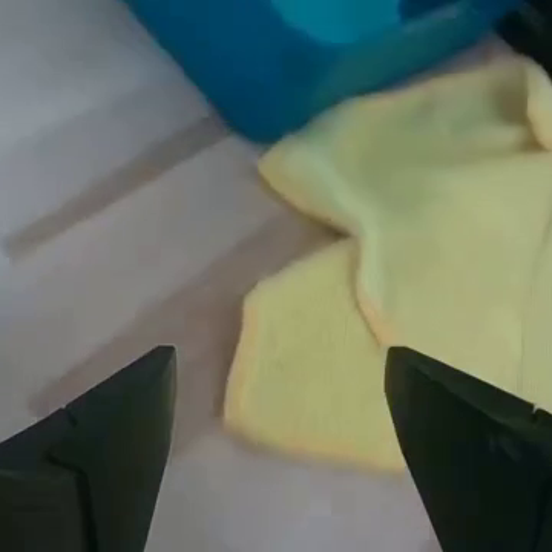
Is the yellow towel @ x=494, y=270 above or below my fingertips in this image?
The yellow towel @ x=494, y=270 appears above the fingertips in the image.
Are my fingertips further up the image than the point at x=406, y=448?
Yes.
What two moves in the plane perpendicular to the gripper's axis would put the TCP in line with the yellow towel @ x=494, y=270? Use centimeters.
You'd move 11.4 cm right and 2.4 cm down.
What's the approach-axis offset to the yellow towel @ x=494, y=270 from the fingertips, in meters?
Approximately 0.130 m.
